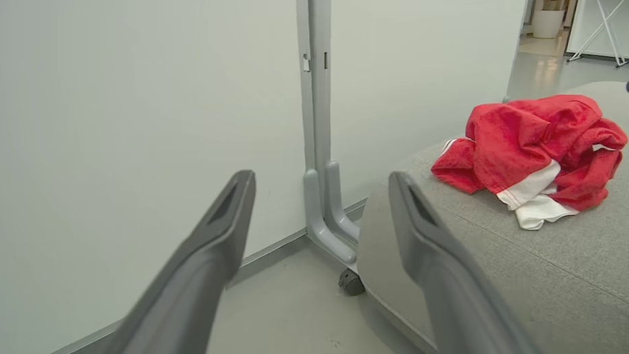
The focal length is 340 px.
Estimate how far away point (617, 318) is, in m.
0.306
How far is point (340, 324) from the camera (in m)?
0.655
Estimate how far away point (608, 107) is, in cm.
69.9
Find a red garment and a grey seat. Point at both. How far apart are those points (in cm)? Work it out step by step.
Red garment: pixel (534, 134), depth ≈ 39.2 cm
Grey seat: pixel (622, 282), depth ≈ 31.8 cm
Offset in the image plane ≈ 15.9 cm
Depth offset = 39.2 − 31.8 = 7.4 cm
Total distance = √(offset in the image plane² + depth offset²) = √(15.9² + 7.4²) = 17.5 cm
